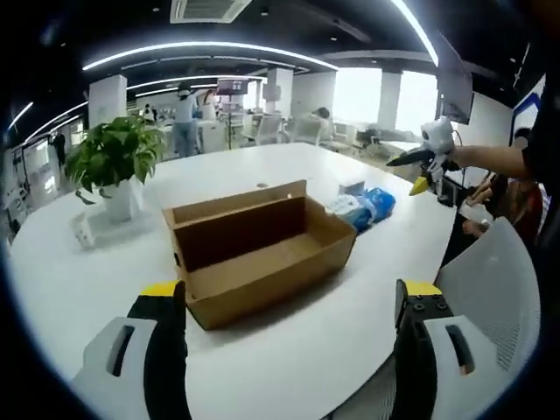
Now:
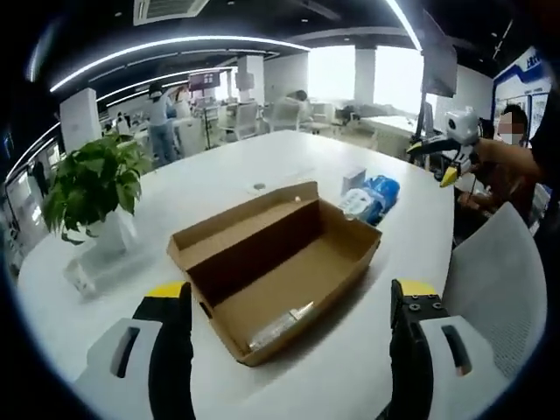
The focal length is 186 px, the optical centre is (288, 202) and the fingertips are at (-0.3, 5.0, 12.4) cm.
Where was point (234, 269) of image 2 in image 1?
[216, 241]
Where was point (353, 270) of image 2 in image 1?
[318, 254]
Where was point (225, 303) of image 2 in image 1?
[202, 269]
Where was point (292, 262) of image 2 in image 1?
[272, 247]
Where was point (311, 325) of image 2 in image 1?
[272, 302]
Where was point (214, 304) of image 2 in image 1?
[194, 268]
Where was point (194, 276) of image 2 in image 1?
[179, 236]
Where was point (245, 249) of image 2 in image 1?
[231, 226]
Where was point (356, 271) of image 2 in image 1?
[325, 263]
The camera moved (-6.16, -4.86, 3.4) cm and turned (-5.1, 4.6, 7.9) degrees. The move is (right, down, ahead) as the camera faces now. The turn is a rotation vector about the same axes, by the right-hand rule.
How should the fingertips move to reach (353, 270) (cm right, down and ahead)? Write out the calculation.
In image 1: (318, 254)
Lens distortion: too large to triangulate
Depth by eye ≈ 24.0 cm
Right of the camera ≈ 9.3 cm
Down from the camera ≈ 9.6 cm
Offset = (right, down, depth) − fingertips = (9.3, 9.6, 24.0) − (-0.3, 5.0, 12.4) = (9.6, 4.6, 11.6) cm
Would the fingertips close on that exact spot? no
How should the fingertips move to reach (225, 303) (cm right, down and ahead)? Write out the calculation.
In image 1: (202, 269)
Lens distortion: too large to triangulate
Depth by eye ≈ 27.3 cm
Right of the camera ≈ -10.8 cm
Down from the camera ≈ 17.3 cm
Offset = (right, down, depth) − fingertips = (-10.8, 17.3, 27.3) − (-0.3, 5.0, 12.4) = (-10.5, 12.3, 14.9) cm
Would the fingertips close on that exact spot? no
